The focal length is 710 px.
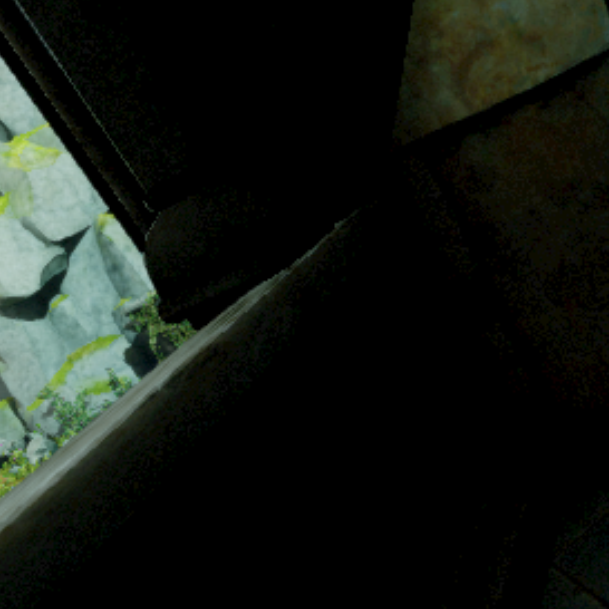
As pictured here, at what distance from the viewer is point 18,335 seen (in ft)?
102

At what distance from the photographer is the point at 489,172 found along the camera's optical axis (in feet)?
5.09

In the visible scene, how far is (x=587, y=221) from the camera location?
4.89ft

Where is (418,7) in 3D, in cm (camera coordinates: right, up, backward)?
(24, 57, -148)

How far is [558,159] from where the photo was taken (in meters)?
1.47

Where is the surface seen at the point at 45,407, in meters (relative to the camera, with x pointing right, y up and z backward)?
(-9.80, -4.35, -30.90)

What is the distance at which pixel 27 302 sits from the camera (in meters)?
31.5

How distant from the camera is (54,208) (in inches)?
1220

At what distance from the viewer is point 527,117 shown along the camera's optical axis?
4.81 feet

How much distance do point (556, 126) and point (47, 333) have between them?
104 ft

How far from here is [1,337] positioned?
3112 cm

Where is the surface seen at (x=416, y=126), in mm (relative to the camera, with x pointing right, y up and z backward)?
(254, 372, -1585)

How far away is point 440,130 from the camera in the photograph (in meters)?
1.56
